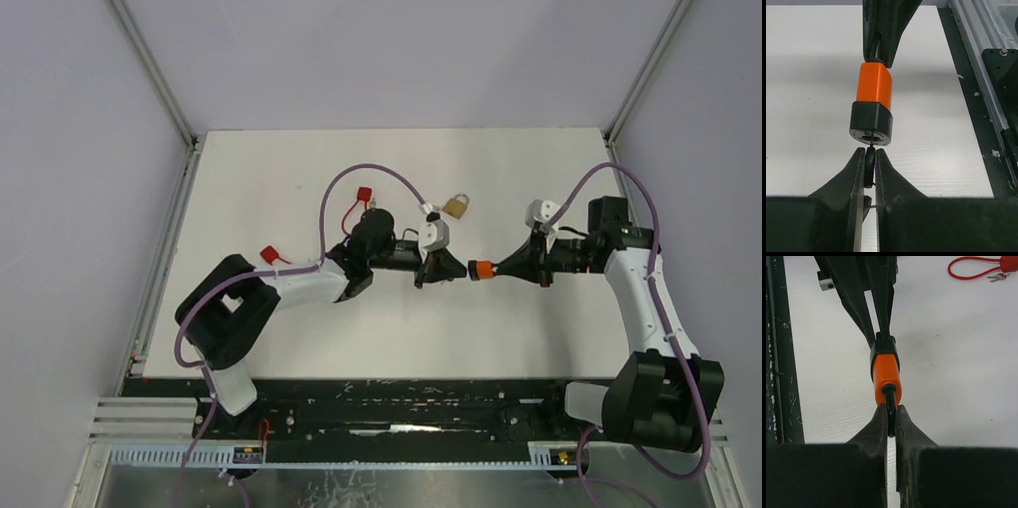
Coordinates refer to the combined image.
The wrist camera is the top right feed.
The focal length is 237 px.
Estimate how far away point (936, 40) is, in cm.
45.6
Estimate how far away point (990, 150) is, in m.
0.349
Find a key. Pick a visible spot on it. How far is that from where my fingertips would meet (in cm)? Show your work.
Where the fingertips would meet: pixel (869, 152), depth ≈ 14.9 cm
Key: pixel (869, 168), depth ≈ 13.0 cm
Forward = object depth − fingertip depth = 13.0 − 14.9 = -1.9 cm
Right of the fingertips ≈ 0.1 cm
Down from the fingertips ≈ 0.7 cm
Distance = √(forward² + right² + down²) = √((-1.9)² + 0.1² + 0.7²) = 2.0 cm
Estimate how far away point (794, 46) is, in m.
0.438
